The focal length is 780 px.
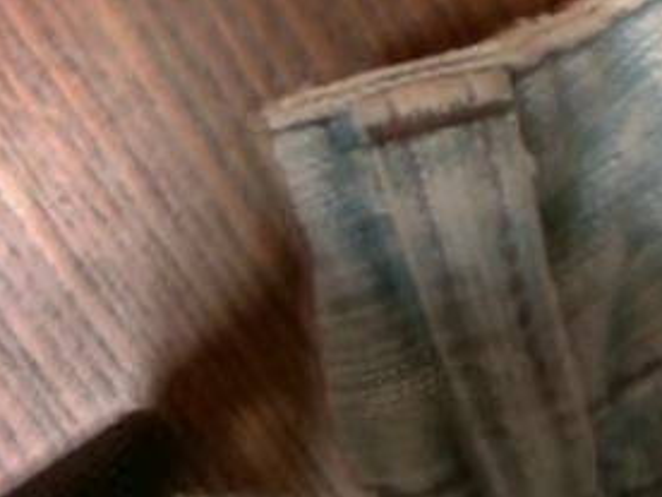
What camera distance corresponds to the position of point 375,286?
9.0 centimetres

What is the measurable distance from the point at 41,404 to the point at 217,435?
2.2cm

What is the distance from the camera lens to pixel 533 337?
0.09m

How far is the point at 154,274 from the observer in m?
0.10

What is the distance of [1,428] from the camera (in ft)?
0.35

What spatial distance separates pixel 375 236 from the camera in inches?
3.47

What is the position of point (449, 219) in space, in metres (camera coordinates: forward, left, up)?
(0.086, -0.013, 0.003)

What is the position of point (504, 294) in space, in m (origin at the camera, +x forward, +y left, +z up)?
(0.088, -0.020, -0.005)

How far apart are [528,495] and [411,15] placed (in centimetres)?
5.8

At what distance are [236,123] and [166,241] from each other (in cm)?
1.7

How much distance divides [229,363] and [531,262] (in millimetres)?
39

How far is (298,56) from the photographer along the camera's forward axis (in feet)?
0.29

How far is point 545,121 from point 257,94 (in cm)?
3.3

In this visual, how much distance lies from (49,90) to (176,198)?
0.02m

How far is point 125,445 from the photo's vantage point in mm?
93

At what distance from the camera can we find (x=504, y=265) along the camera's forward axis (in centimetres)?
8.7

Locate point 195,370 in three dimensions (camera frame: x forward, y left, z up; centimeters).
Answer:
(10.1, 1.6, -1.5)

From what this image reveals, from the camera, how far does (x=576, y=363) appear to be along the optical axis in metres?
0.09
